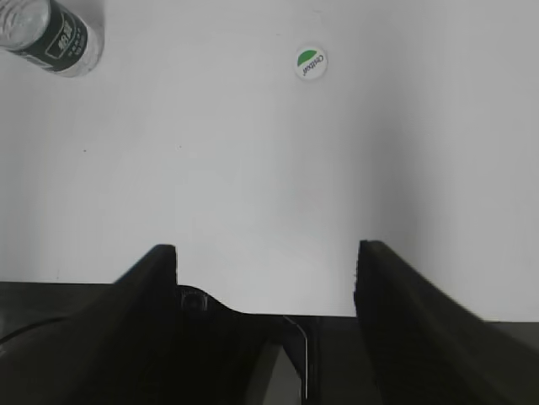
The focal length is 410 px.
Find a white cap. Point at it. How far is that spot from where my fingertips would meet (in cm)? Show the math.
Where the fingertips would meet: pixel (267, 273), depth ≈ 12.1 cm
White cap: pixel (312, 58), depth ≈ 38.6 cm
Forward = object depth - fingertip depth = 38.6 - 12.1 = 26.5 cm
Right of the fingertips ≈ 3.9 cm
Down from the fingertips ≈ -14.5 cm
Distance = √(forward² + right² + down²) = √(26.5² + 3.9² + (-14.5)²) = 30.5 cm
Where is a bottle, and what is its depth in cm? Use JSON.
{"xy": [40, 31], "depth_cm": 33.3}
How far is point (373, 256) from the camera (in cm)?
10.5
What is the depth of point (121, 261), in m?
0.401
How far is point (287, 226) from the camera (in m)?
0.383
